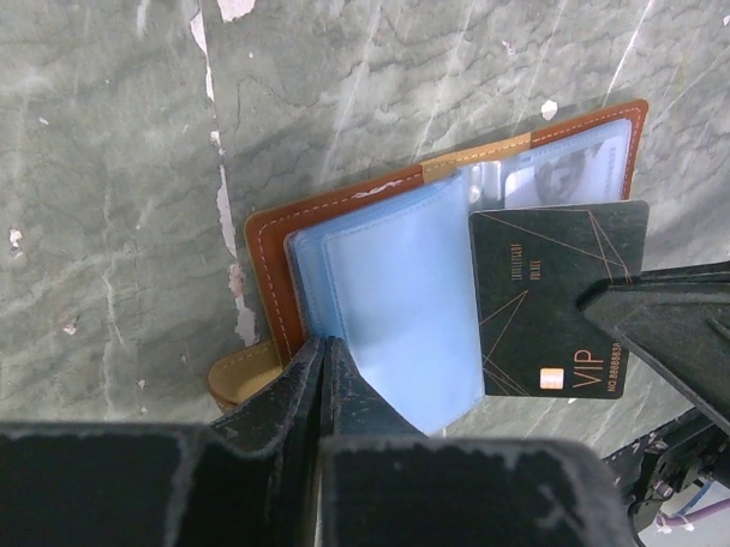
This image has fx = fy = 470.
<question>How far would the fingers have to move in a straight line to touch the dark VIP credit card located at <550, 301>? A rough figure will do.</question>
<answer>8 centimetres</answer>
